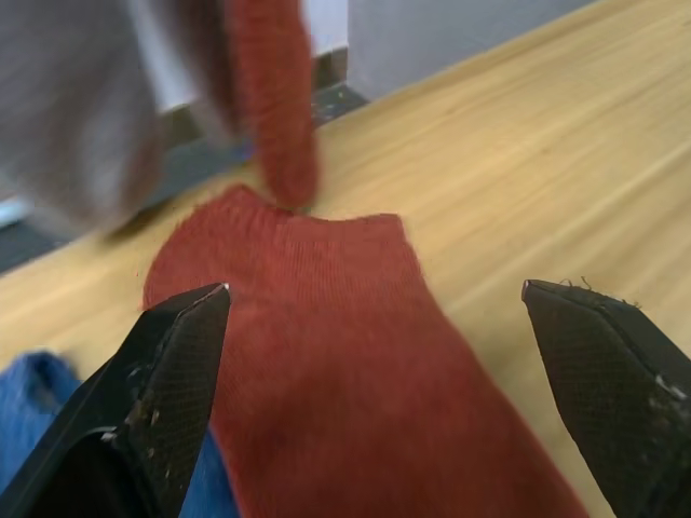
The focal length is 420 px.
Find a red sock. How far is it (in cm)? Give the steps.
Location: (358, 409)
Opposite edges: (227, 467), (451, 325)
Apparent size = sqrt((451 - 227)^2 + (467 - 325)^2) = 265 px
True size: about 8.1 cm
Depth = focal length * true size / apparent size = 420 * 8.1 / 265 = 12.8 cm
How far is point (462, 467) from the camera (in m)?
0.115
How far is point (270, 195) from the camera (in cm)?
16.6
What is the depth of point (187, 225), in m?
0.159
